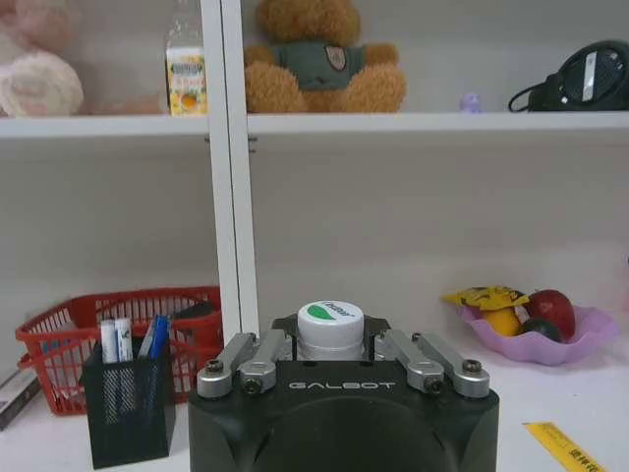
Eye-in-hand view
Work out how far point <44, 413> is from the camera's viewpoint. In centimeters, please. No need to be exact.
48 cm
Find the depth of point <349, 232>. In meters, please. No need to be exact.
0.66 m
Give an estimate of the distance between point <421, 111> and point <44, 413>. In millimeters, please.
706 mm
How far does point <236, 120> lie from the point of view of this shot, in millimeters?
385 mm
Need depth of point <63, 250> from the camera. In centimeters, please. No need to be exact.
60 cm
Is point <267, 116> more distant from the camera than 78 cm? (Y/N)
N
